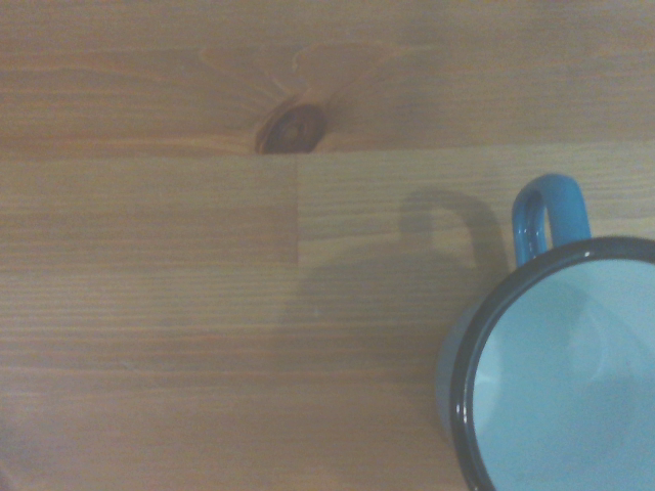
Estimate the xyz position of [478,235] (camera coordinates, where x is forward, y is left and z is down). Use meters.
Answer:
(0.251, -0.062, -0.007)

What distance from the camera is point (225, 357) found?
250mm

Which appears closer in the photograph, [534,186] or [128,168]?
[534,186]

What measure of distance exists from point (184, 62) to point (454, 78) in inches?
4.51

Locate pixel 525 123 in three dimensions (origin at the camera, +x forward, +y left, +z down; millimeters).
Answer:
(256, -82, -53)

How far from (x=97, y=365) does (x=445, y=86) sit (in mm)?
183

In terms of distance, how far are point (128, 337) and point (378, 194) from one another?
0.117 metres

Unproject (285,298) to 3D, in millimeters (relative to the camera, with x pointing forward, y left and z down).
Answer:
(252, 16, 19)

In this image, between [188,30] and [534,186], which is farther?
[188,30]

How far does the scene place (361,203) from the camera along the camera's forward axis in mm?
255

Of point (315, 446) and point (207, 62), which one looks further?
point (207, 62)

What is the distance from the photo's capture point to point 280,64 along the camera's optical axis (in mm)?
264

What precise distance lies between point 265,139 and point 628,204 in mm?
149

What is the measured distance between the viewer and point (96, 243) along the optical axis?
0.259 m

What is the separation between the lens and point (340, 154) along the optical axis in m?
0.258

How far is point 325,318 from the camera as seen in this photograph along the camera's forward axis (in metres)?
0.250

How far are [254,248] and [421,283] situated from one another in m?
0.070

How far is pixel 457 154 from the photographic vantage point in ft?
0.838

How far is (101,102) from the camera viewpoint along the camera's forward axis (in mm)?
266

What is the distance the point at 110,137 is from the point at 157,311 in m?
0.077

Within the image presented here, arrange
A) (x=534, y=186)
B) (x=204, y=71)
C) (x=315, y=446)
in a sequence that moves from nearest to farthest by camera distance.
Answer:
(x=534, y=186) → (x=315, y=446) → (x=204, y=71)

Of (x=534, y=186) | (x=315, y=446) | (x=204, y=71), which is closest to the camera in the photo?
(x=534, y=186)

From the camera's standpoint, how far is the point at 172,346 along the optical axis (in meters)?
0.252
